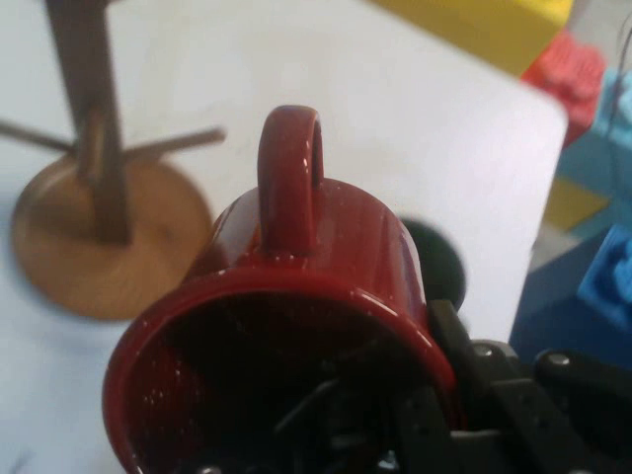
- how much behind the spot at (46, 385) is the spot at (217, 110)
- Around 12.0 centimeters.
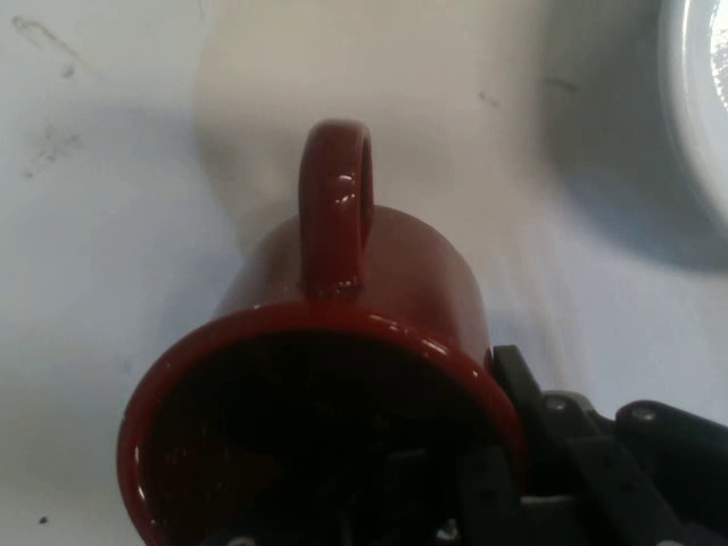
- how much behind the spot at (474, 83) is the spot at (77, 336)
- Around 3.7 centimeters.
